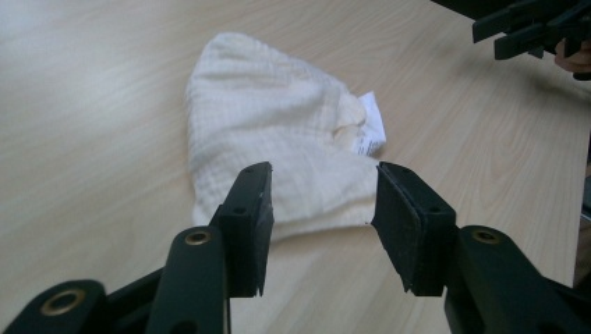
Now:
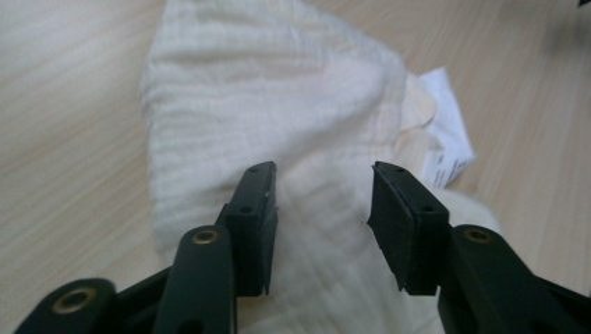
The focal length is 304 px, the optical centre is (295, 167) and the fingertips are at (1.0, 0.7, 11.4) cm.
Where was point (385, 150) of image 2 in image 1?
[326, 135]
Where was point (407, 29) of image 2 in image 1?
[359, 70]
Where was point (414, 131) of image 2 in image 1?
[350, 127]
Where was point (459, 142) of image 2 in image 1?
[379, 134]
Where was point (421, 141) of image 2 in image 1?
[353, 131]
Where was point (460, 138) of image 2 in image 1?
[380, 132]
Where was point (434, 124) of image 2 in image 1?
[365, 125]
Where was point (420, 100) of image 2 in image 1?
[356, 109]
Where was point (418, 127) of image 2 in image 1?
[353, 125]
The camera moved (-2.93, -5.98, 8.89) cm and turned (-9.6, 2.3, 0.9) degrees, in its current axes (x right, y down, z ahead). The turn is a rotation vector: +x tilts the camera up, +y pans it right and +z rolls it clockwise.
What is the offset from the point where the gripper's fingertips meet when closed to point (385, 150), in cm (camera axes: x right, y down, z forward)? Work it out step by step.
Same point in image 1: (326, 135)
Lens distortion: small
With the camera's turn undone = (326, 135) rotated by (9.6, -2.3, -0.9) degrees = (314, 82)
Shift in x = 314 - 385 = -71 px
Pixels from centre = 314 - 295 = 19 px
Depth = (focal length * move right - pixels from centre * move ahead) / shift = (304 * (-2.93) - 19 * 8.89) / (-71) = (-890.72 - 168.91) / (-71) = -1059.63 / (-71) = 14.9 cm
Right of the camera = (x - centre x) * depth / focal length = (385 - 295) * 14.9 / 304 = 4.4 cm
Down from the camera = (y - centre y) * depth / focal length = (150 - 167) * 14.9 / 304 = -0.8 cm
From the fingertips = (right, down, depth) - fingertips = (4.4, -0.8, 14.9) - (1.0, 0.7, 11.4) = (3.4, -1.5, 3.5) cm
Between the fingers? no
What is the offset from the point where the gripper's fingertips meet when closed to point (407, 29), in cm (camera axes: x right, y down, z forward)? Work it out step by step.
Same point in image 1: (359, 70)
Lens distortion: small
With the camera's turn undone = (359, 70) rotated by (9.6, -2.3, -0.9) degrees = (348, 10)
Shift in x = 348 - 407 = -59 px
Pixels from centre = 348 - 295 = 53 px
Depth = (focal length * move right - pixels from centre * move ahead) / shift = (304 * (-2.93) - 53 * 8.89) / (-59) = (-890.72 - 471.17) / (-59) = -1361.89 / (-59) = 23.1 cm
Right of the camera = (x - centre x) * depth / focal length = (407 - 295) * 23.1 / 304 = 8.5 cm
Down from the camera = (y - centre y) * depth / focal length = (29 - 167) * 23.1 / 304 = -10.5 cm
From the fingertips = (right, down, depth) - fingertips = (8.5, -10.5, 23.1) - (1.0, 0.7, 11.4) = (7.5, -11.2, 11.7) cm
Between the fingers? no
